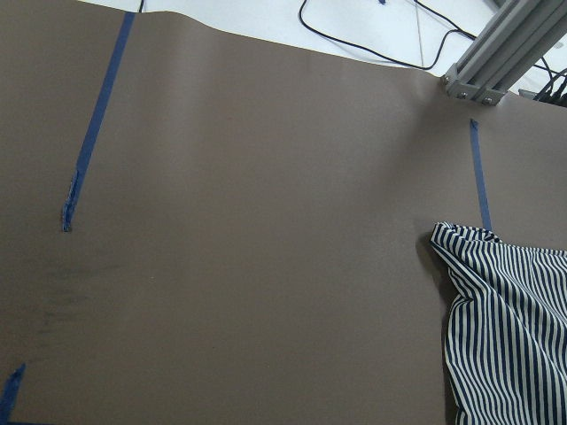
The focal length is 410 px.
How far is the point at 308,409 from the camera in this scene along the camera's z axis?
0.321 meters

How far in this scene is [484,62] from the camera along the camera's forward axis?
43.8 cm

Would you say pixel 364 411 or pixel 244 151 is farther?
pixel 244 151

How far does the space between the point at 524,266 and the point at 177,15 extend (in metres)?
0.453

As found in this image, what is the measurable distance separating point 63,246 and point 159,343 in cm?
11.1

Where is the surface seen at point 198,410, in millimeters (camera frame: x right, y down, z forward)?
(-64, 145, 305)

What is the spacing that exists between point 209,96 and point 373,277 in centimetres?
24.1

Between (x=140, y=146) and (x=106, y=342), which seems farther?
(x=140, y=146)

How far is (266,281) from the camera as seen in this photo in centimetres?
35.5

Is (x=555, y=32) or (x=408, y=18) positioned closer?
(x=555, y=32)

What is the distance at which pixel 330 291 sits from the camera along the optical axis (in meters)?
0.363

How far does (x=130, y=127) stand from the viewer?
38.7cm

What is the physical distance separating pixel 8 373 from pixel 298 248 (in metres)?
0.238

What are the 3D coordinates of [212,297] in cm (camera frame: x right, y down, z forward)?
(-5.9, 6.8, 34.0)

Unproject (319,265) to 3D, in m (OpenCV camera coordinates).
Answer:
(0.032, 0.045, 0.371)

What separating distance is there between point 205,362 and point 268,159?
19.5 centimetres

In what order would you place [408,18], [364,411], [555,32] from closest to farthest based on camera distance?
1. [364,411]
2. [555,32]
3. [408,18]

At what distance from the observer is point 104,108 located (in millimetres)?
389

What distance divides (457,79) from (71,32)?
0.416 metres

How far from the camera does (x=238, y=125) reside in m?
0.413

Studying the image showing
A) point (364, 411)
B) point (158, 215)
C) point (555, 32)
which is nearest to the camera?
point (364, 411)

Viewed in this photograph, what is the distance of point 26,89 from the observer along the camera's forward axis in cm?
38.0

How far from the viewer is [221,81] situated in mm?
430
